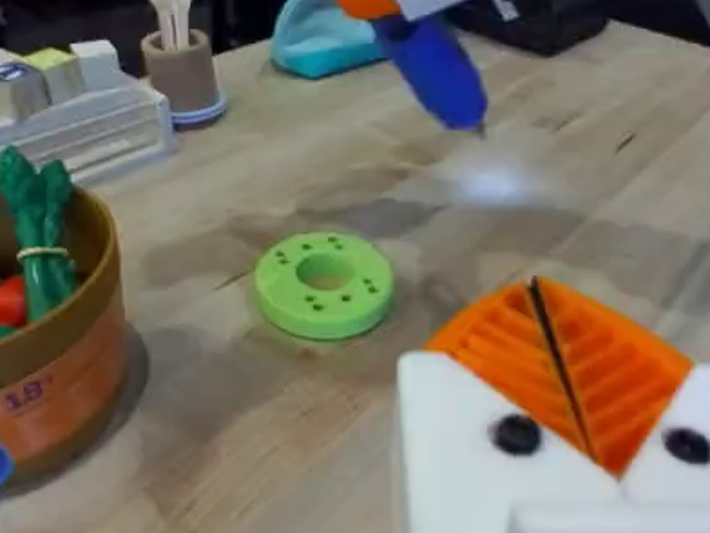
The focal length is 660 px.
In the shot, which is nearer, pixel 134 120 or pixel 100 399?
pixel 100 399

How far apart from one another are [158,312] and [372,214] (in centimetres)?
17.9

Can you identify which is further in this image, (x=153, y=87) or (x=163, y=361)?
(x=153, y=87)

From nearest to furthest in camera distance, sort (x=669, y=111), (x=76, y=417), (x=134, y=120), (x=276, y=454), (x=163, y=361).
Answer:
(x=76, y=417) < (x=276, y=454) < (x=163, y=361) < (x=134, y=120) < (x=669, y=111)

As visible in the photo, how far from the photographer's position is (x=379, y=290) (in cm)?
40.9

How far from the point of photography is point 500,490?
10.1cm

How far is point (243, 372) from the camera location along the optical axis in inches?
14.83

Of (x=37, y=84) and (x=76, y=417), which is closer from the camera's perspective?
(x=76, y=417)

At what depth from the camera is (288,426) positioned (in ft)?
1.14

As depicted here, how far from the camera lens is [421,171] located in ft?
1.85

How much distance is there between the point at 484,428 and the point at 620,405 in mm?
32

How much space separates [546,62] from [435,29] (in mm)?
447

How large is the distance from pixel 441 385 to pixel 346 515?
20.9cm

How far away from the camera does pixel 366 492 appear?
31.9 centimetres

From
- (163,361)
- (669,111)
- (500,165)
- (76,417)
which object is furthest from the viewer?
(669,111)

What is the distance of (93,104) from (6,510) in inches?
12.81

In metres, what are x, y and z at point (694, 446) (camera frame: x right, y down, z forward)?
(0.057, 0.030, 0.110)

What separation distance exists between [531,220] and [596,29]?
0.47 metres

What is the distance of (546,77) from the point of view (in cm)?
73.9

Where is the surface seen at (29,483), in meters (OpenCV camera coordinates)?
(-0.155, 0.103, 0.316)

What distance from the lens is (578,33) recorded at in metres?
0.82

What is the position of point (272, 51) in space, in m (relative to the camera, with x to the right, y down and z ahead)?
(-0.086, -0.224, 0.694)

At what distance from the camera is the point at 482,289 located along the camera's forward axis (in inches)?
17.53
